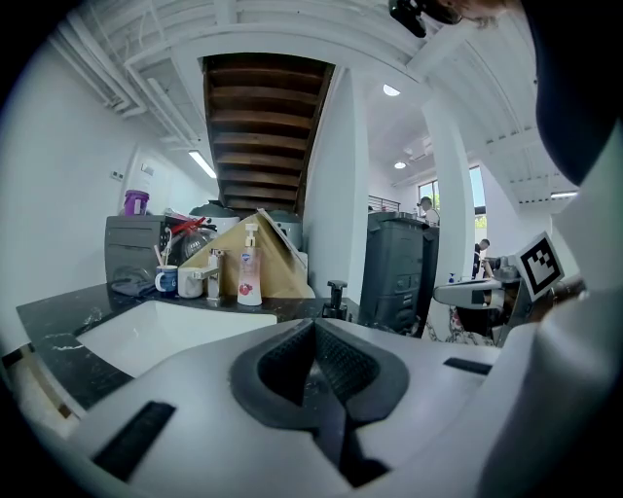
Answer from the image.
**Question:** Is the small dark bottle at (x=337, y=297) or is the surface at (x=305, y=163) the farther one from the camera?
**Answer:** surface at (x=305, y=163)

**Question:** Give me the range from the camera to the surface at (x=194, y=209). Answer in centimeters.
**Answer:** 116

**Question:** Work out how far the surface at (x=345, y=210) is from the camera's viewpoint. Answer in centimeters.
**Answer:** 92

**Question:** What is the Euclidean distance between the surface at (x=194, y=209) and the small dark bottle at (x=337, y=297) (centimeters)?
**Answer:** 154

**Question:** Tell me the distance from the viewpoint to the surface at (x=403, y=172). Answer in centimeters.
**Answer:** 545

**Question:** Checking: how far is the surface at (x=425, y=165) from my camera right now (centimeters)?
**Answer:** 405

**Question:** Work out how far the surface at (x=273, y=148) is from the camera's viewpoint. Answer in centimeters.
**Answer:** 158

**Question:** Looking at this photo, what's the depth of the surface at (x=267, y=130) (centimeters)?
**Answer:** 143

